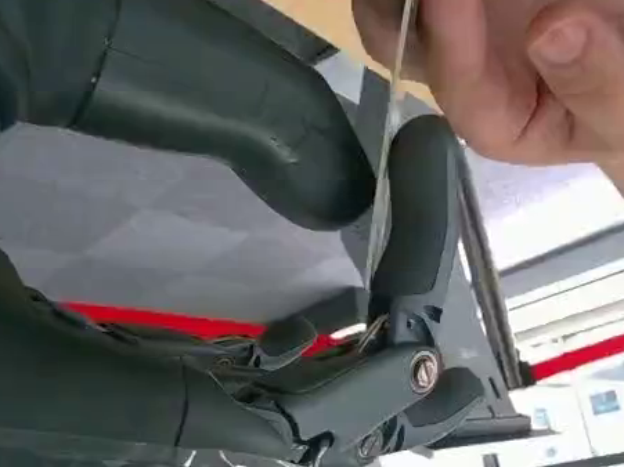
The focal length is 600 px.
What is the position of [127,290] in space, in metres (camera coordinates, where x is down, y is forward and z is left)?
(0.279, 3.031, 0.883)

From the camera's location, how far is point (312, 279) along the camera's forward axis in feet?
10.50

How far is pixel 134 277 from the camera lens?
289.5 cm

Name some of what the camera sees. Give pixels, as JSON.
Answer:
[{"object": "card", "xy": [397, 73]}]

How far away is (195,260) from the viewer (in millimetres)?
2794

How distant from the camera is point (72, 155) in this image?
194.1 centimetres

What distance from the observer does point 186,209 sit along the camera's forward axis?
92.37 inches

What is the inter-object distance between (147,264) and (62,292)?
0.49 m

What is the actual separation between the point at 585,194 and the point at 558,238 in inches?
20.96

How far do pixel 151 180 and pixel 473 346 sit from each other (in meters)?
1.31

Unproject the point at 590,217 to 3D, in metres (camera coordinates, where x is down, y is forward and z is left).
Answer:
(-0.082, 2.935, -1.431)

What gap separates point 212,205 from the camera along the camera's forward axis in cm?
233.6

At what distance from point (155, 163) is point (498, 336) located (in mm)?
1224

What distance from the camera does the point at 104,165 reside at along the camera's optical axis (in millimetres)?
2013

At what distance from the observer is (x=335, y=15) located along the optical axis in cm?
45.9
